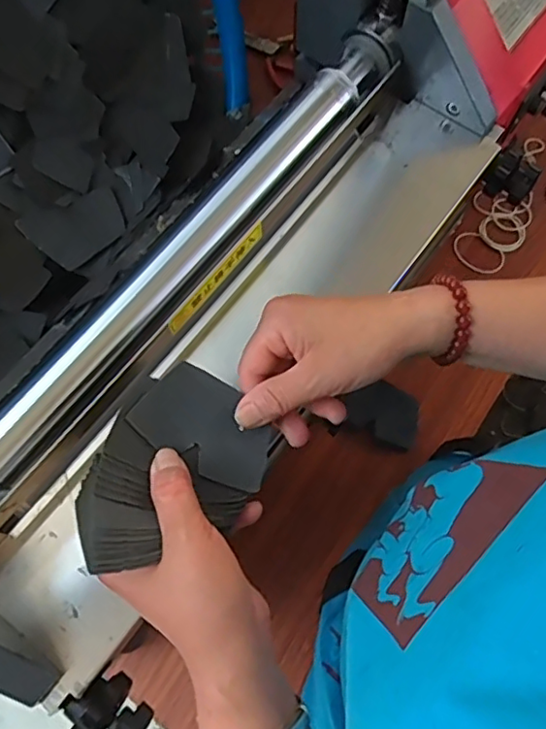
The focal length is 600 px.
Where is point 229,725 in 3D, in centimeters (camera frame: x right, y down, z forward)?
(-2.1, 17.2, 29.4)

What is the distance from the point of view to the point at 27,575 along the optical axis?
1.275 ft

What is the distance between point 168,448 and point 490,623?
20.1 cm

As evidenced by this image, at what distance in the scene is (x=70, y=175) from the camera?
569 millimetres

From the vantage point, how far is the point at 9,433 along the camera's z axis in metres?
0.385

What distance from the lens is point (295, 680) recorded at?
53.1 cm

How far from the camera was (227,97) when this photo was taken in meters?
0.611

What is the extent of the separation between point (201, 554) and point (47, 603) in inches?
5.46

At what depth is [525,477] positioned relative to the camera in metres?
0.270

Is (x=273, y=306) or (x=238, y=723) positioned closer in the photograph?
(x=238, y=723)

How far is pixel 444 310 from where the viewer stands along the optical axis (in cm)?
33.8

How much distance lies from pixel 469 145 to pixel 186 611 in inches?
16.91

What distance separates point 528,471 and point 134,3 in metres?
0.548

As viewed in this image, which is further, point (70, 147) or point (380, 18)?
point (70, 147)

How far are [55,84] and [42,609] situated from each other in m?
0.442

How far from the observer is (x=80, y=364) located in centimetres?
41.5

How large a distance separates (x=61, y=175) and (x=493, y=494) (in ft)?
1.564

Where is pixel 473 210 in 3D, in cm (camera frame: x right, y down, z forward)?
(23.6, -18.1, 69.8)

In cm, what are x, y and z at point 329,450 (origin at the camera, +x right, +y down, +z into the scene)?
(5.8, 8.9, 62.4)

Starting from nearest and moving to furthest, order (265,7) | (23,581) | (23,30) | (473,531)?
(473,531) < (23,581) < (23,30) < (265,7)

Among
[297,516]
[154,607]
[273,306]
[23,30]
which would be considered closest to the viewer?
[154,607]

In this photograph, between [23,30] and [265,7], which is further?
[265,7]

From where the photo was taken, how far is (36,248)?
0.562 m
